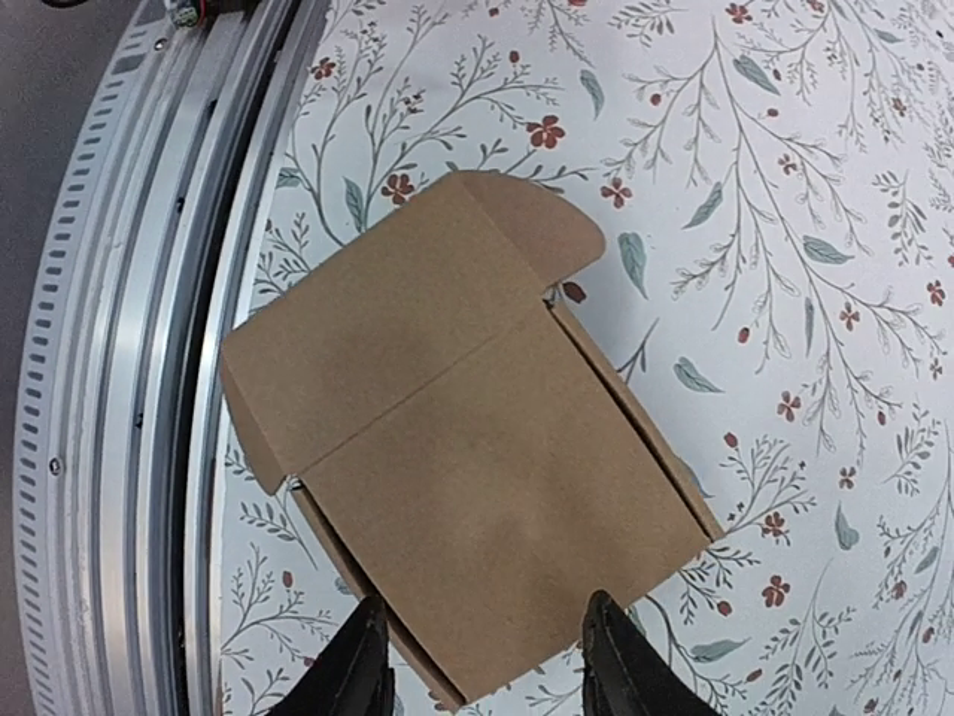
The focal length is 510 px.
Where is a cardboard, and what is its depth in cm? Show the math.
Position in the image: (488, 481)
Opposite edges: (322, 543), (596, 347)
Size in the image = √((596 − 322)² + (543 − 347)²) = 337 px
True size ≈ 11.2 cm
Distance from the camera = focal length × true size ÷ size in the image = 510 × 11.2 ÷ 337 = 16.9 cm
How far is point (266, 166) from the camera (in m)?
0.248
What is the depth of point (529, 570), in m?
0.153
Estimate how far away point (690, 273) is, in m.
0.223
